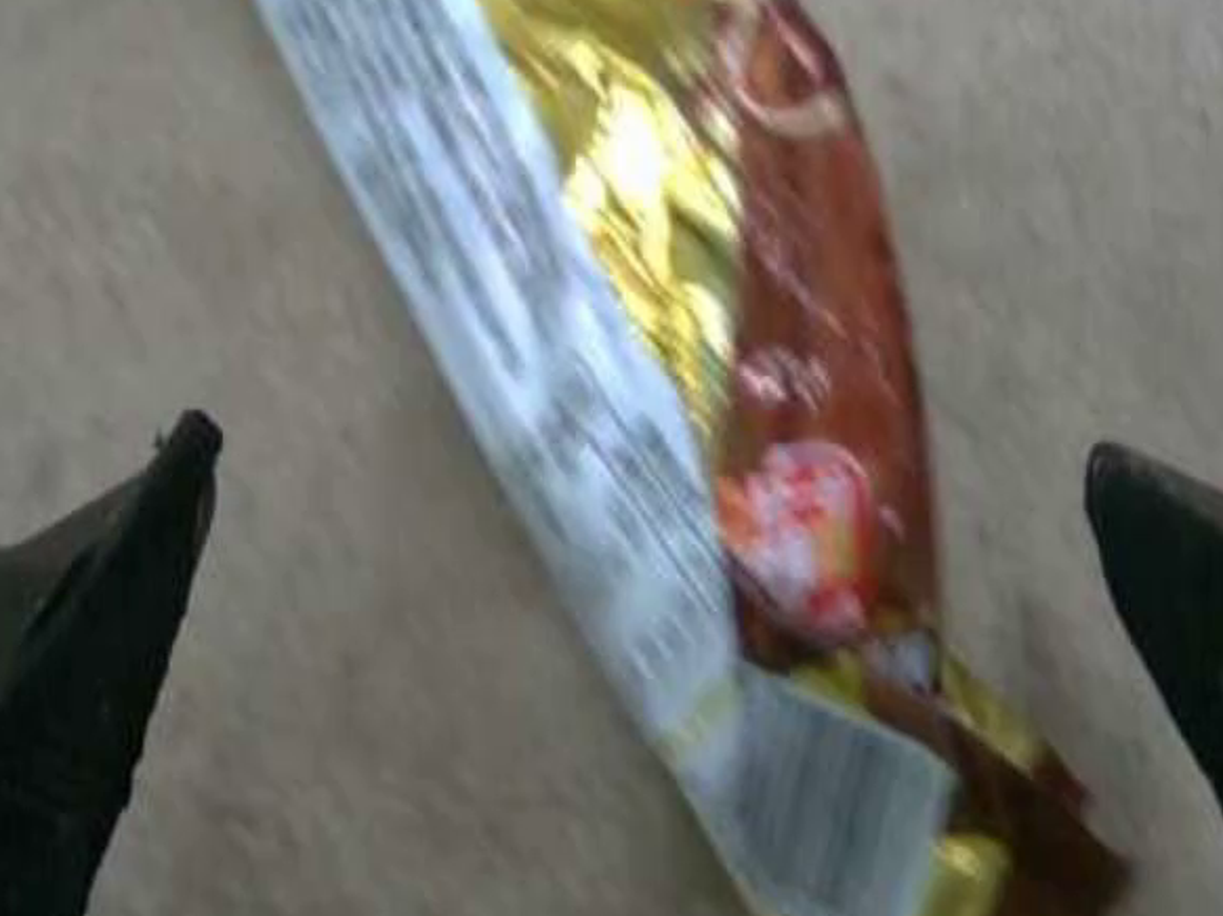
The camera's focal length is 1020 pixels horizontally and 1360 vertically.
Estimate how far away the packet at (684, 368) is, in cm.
13.1
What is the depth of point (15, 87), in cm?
15.7
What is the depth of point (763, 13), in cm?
13.6
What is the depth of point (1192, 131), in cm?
18.5
